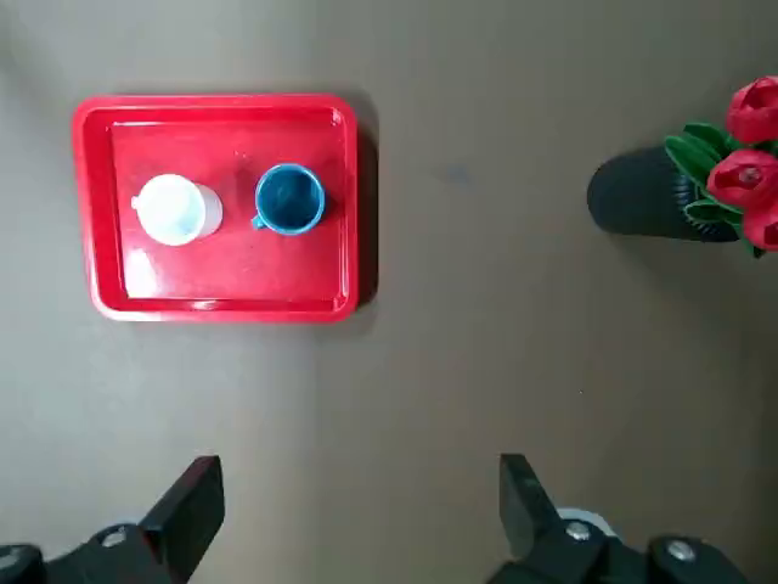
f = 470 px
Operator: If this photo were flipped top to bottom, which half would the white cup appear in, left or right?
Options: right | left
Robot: left
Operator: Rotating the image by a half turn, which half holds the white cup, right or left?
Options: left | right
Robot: right
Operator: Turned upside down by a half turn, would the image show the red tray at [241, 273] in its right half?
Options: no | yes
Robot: yes
